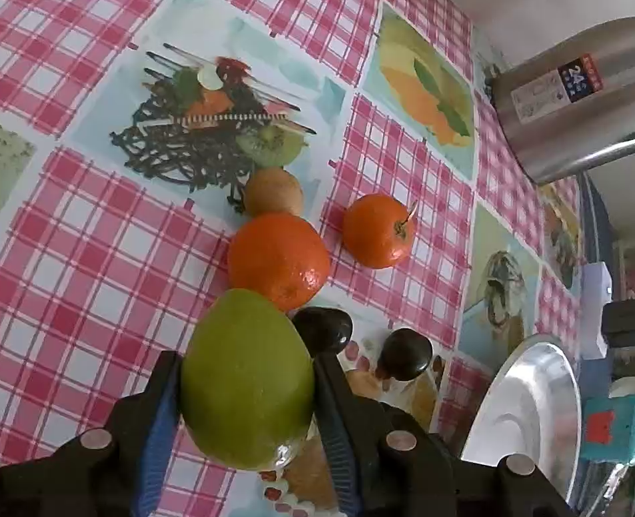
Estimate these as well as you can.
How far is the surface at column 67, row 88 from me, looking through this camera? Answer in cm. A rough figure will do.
14 cm
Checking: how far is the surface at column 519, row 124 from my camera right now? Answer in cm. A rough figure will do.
35 cm
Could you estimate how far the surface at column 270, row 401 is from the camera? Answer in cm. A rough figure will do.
10 cm
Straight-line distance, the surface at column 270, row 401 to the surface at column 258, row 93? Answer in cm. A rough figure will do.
16 cm
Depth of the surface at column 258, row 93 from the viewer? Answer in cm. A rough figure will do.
19 cm
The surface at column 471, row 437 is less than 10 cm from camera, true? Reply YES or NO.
NO
